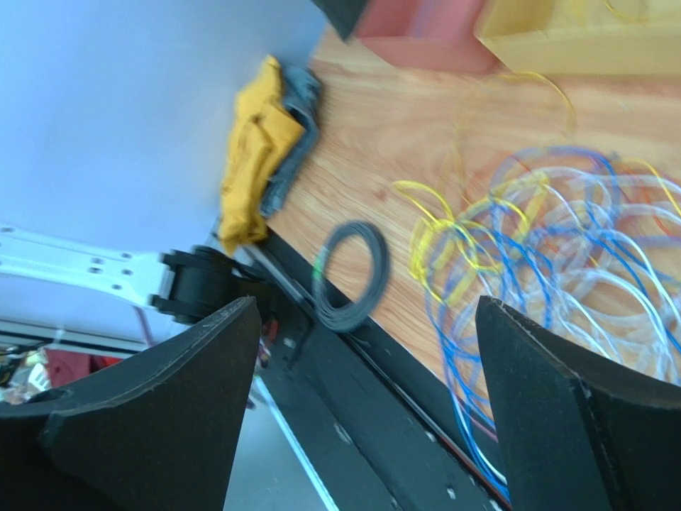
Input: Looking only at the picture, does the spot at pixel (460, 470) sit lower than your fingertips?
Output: yes
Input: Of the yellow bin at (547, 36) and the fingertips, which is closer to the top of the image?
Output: the yellow bin at (547, 36)
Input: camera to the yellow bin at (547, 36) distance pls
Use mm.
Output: about 322 mm
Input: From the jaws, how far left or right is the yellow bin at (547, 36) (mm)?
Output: right 128 mm
